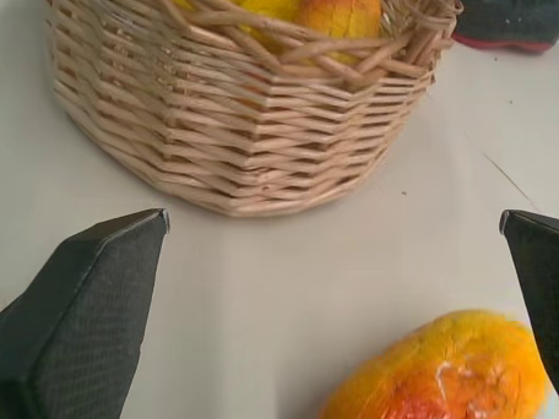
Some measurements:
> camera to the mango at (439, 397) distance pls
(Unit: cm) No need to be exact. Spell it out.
Sixteen centimetres
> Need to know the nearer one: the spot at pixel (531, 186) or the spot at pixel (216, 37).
The spot at pixel (216, 37)
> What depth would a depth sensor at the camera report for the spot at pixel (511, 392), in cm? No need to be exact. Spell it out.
Eighteen centimetres
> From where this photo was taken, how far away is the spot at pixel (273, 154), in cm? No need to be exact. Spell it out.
Twenty-one centimetres
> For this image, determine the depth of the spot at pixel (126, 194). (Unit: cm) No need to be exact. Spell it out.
Twenty-two centimetres
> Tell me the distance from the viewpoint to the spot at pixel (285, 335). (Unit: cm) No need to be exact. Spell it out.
Twenty centimetres
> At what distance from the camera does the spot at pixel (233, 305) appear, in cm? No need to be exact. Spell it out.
Twenty centimetres
